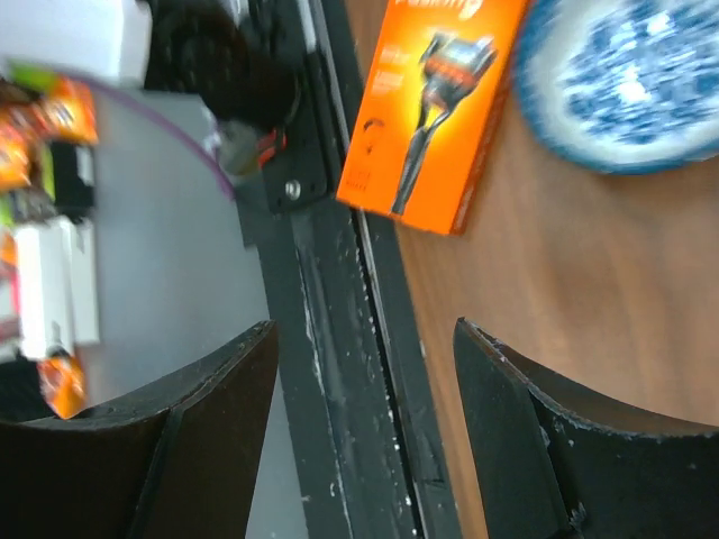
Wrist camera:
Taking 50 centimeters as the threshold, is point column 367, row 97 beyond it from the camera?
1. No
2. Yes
1
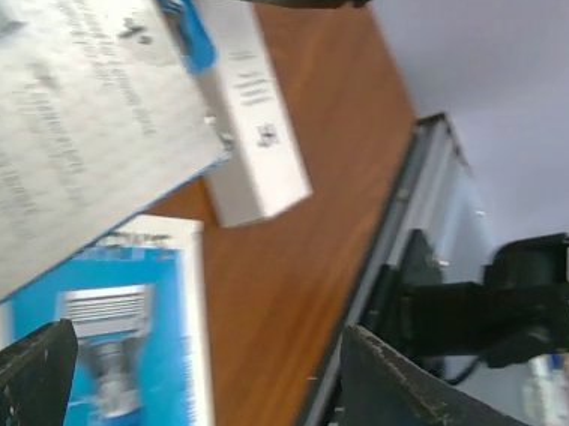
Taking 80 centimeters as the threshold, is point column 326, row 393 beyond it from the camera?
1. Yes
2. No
2
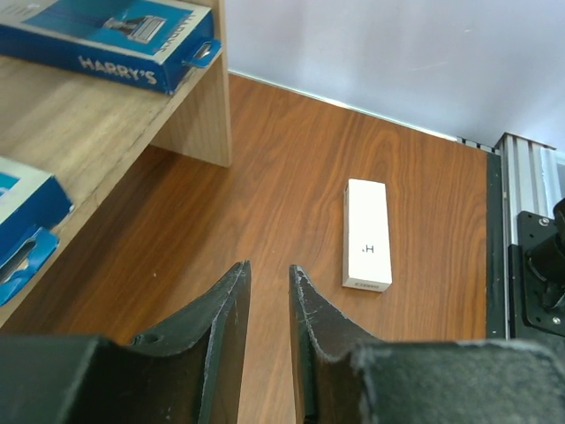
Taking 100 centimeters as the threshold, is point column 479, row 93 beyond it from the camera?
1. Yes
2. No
2
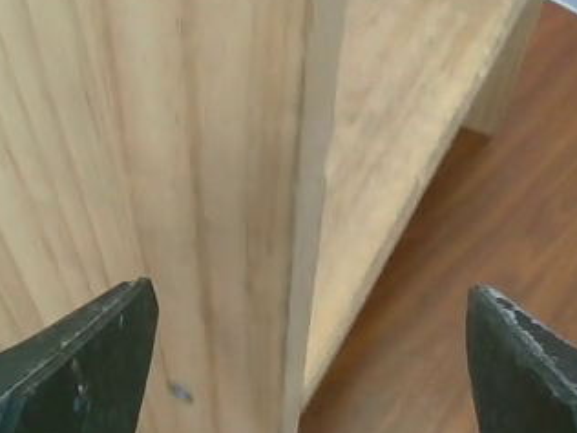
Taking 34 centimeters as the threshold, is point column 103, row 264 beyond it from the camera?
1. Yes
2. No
2
